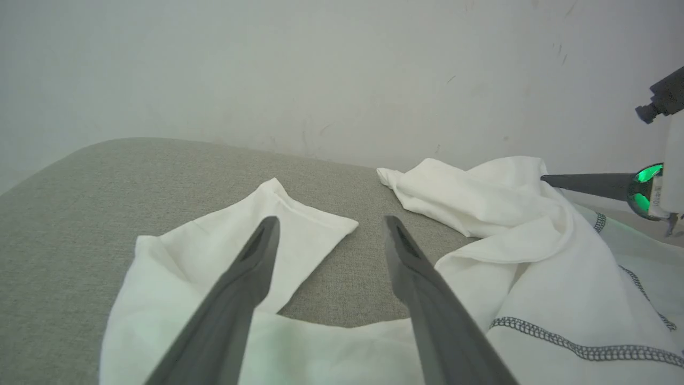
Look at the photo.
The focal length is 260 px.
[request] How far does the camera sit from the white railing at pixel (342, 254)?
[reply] I can't answer that: there isn't a white railing in the photo.
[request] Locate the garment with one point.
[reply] (534, 267)
